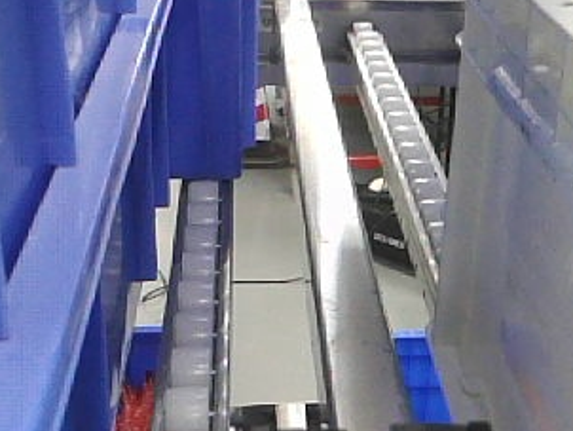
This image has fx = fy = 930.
### Do you think pixel (110,59) or pixel (353,316) is closer to the camera?
Pixel (110,59) is in front.

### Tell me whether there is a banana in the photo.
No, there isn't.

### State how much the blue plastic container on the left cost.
The photo can't tell me how much the blue container cost.

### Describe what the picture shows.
Looking down between a blue plastic container on the left and a grey one on the right, the view shows tracks of pale rollers and a metal rail, with a light floor and some blue objects below.

### Give the range difference of pixel (169,378) relative to pixel (44,224). Measure in cm.
Roughly 22.9 centimeters.

